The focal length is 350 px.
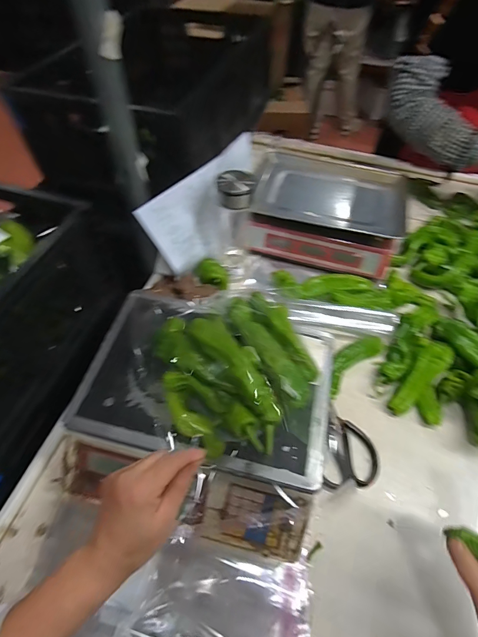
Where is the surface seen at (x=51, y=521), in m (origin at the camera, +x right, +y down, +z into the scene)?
(-0.261, 0.282, 0.482)

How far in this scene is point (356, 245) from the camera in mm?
720

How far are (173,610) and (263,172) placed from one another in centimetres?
80.5

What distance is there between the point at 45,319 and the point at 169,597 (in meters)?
0.411

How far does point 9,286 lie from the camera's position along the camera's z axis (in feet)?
1.422

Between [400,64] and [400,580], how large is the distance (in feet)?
3.038

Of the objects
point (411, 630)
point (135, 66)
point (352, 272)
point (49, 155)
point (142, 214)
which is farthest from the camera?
point (135, 66)

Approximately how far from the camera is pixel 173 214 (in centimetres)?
62.3

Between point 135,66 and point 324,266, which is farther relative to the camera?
point 135,66

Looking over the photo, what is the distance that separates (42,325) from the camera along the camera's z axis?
0.521 m

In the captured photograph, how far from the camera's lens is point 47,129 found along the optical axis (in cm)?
83.1

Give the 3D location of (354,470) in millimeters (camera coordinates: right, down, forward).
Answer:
(174, 229, 522)

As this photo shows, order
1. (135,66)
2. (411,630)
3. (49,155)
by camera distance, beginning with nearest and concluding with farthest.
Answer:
(411,630) → (49,155) → (135,66)

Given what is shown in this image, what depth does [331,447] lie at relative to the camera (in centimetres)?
53.9

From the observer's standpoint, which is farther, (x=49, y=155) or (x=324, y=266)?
(x=49, y=155)

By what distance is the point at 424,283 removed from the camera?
0.738m

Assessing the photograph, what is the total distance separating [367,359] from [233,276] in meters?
0.314

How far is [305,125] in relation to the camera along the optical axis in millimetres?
2031

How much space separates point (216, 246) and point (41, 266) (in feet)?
1.102

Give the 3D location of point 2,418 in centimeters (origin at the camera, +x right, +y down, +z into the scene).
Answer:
(-34.3, 14.5, 50.0)

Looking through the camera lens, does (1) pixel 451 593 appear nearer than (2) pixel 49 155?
Yes

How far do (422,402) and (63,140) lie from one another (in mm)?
983

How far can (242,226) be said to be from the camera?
2.387 feet
